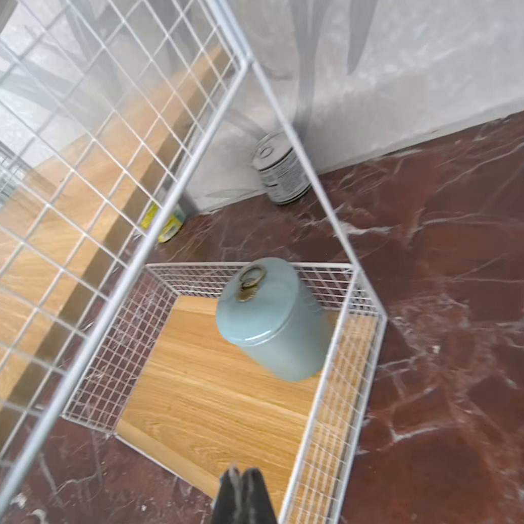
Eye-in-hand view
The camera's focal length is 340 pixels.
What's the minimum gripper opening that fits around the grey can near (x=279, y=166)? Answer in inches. Approx. 2 in
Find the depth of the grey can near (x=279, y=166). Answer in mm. Approx. 439 mm
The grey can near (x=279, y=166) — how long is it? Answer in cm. Approx. 10 cm
